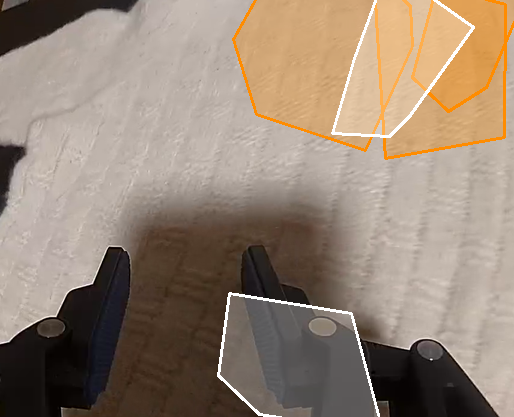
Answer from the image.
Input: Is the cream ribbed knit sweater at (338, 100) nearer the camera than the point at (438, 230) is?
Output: no
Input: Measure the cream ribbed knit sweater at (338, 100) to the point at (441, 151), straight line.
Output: roughly 5.7 cm
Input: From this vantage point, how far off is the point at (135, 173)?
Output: roughly 17.9 cm
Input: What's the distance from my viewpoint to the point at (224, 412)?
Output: roughly 12.0 cm
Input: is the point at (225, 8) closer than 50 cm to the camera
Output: yes
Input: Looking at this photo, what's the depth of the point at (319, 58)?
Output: roughly 18.9 cm
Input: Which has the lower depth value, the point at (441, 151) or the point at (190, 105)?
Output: the point at (441, 151)
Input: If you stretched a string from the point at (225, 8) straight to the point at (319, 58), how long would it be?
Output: roughly 8.2 cm
